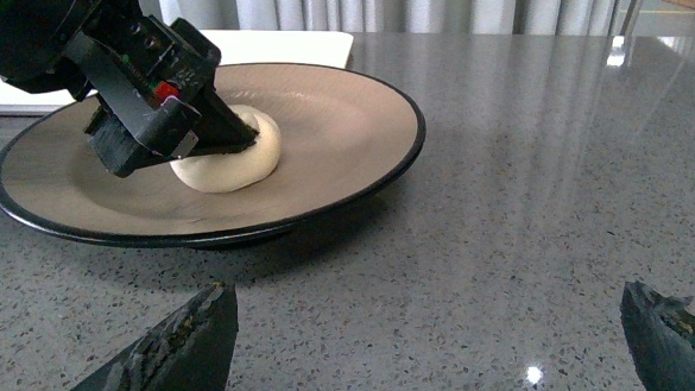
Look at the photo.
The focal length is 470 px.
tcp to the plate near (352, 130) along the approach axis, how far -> 0.201 m
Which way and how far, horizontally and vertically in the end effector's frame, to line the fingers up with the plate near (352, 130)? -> Left: 0.026 m; down: 0.048 m
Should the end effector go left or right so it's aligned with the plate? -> Left
